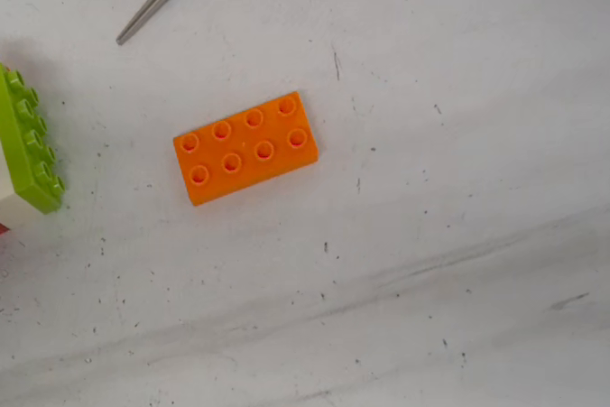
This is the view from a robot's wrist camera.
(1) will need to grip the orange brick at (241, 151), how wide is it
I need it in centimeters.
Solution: 3.3 cm
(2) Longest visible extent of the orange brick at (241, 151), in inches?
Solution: 2.5 in
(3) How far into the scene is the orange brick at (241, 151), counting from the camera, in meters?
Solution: 0.287 m
